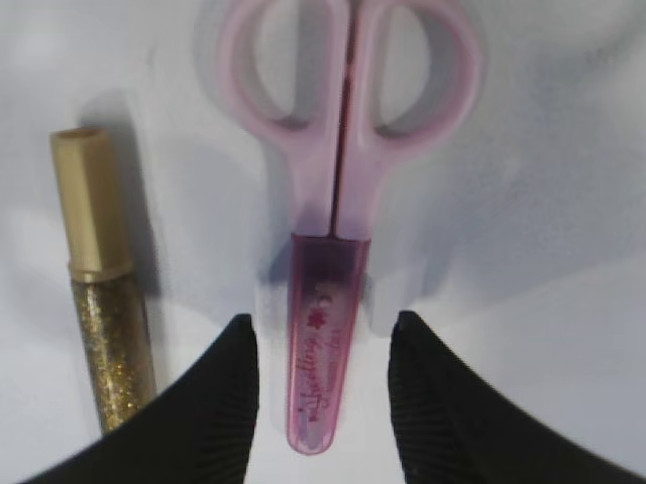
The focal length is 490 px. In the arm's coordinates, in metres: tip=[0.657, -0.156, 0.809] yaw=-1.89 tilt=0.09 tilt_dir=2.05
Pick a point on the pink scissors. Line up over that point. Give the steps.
Pink scissors: at (337, 243)
Where the gripper would land: (320, 323)
Gap right in the picture ≈ 0.004 m
Gap up in the picture ≈ 0.021 m
Picture right, in the arm's axes = (cos(yaw), sin(yaw)) = (cos(-1.89), sin(-1.89)) = (-0.314, -0.949)
Picture up, in the arm's axes = (-sin(yaw), cos(yaw)) = (0.949, -0.314)
Move = gap right × picture right + gap up × picture up = 0.004 × (-0.314, -0.949) + 0.021 × (0.949, -0.314) = (0.019, -0.010) m
Target = tip + move = (0.657, -0.156) + (0.019, -0.010) = (0.676, -0.166) m
Distance to move = √(0.019² + (-0.010)²) = 0.021 m
Lined up to begin with (within 0.02 m)? 0.021 ≥ 0.02, so no
